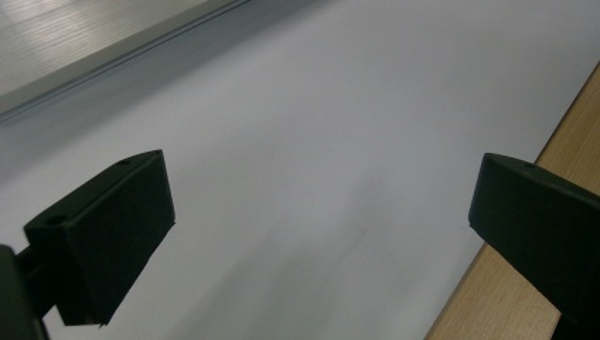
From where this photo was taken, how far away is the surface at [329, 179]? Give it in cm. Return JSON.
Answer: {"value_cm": 16.3}
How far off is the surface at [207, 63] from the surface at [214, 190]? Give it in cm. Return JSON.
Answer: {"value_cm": 10.5}
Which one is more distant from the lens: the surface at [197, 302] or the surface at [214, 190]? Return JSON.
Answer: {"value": "surface at [214, 190]"}
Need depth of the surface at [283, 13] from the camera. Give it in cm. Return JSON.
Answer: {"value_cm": 25.3}
